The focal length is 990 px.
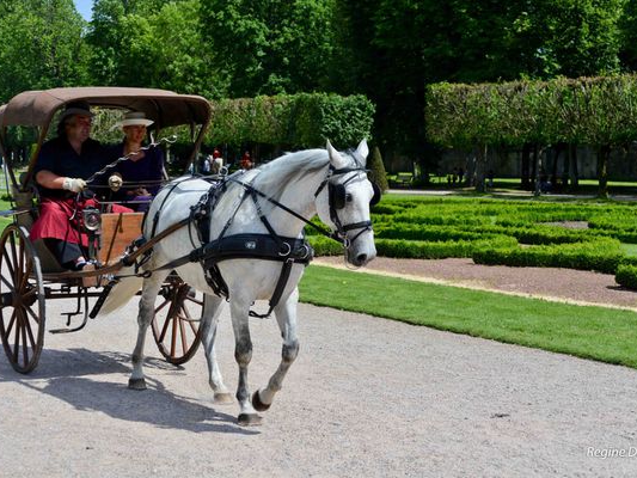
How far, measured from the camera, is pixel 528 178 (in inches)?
2216

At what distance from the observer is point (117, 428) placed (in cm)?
734

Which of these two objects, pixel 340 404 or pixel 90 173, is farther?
pixel 90 173

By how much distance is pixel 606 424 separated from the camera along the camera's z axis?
746 cm

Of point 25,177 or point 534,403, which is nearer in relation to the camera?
point 534,403

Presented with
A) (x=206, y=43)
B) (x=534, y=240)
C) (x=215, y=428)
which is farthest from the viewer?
(x=206, y=43)

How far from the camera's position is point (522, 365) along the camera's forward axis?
9.71 metres

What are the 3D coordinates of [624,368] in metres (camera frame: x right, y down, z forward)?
(2.95, 1.25, 9.63)

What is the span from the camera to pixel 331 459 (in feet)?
21.4

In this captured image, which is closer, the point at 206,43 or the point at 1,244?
the point at 1,244

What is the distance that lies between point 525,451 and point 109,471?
2.76 m

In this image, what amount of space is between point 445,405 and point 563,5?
44660 millimetres

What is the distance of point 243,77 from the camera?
223ft

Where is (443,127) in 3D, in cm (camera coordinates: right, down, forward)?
(628, -559, 4981)

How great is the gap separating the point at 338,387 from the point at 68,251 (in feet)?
9.68

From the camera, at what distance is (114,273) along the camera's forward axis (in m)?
9.32

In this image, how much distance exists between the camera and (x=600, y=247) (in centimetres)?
1873

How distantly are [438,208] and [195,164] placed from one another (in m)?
19.3

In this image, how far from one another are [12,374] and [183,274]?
1971 mm

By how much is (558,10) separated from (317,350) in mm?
42898

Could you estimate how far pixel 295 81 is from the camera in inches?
2691

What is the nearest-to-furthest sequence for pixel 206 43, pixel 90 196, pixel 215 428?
pixel 215 428, pixel 90 196, pixel 206 43

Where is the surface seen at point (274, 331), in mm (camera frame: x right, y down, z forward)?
(-513, 1074, 11510)
